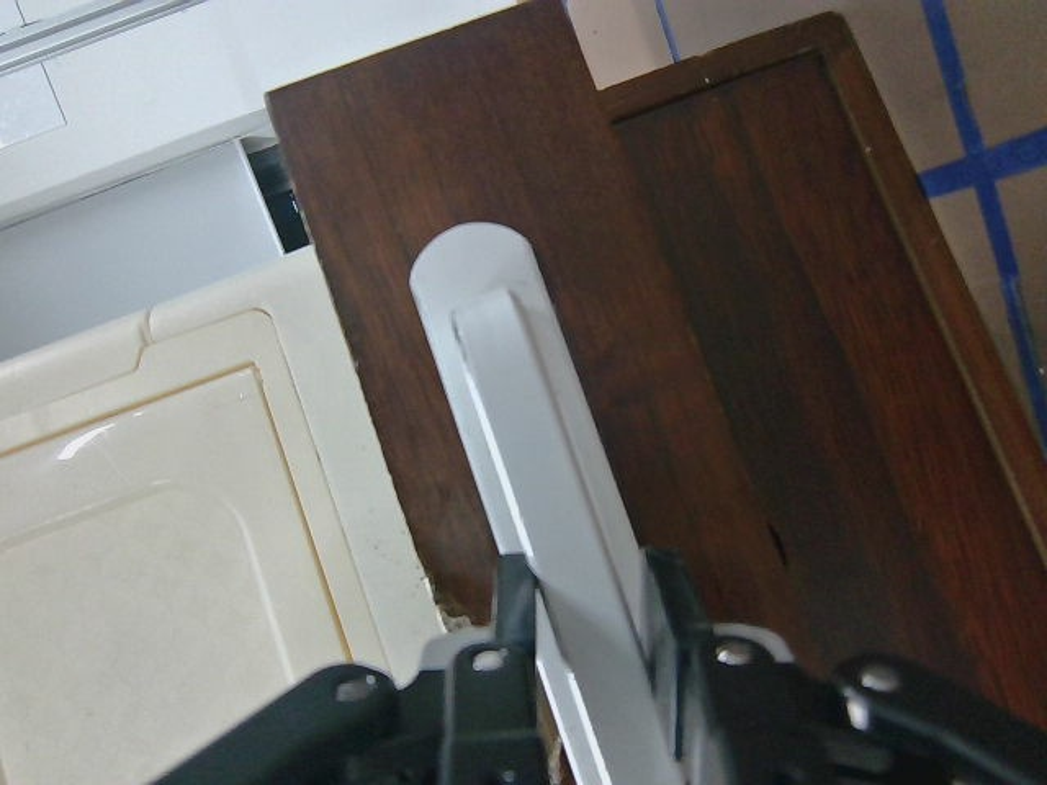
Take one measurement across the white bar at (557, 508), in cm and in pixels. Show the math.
Real span: about 2.7 cm
Edge pixels: (492, 530), (616, 489)
Span in pixels = sqrt((616 - 492)^2 + (530 - 489)^2) = 131 px
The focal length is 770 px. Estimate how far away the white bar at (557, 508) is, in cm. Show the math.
Distance from the camera = focal length * real span / span in pixels = 770 * 2.7 / 131 = 15.9 cm
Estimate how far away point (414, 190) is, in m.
0.182
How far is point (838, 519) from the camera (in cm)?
25.6
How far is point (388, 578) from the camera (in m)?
0.262
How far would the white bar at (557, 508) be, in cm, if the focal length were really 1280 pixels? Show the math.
Distance from the camera = focal length * real span / span in pixels = 1280 * 2.7 / 131 = 26.4 cm
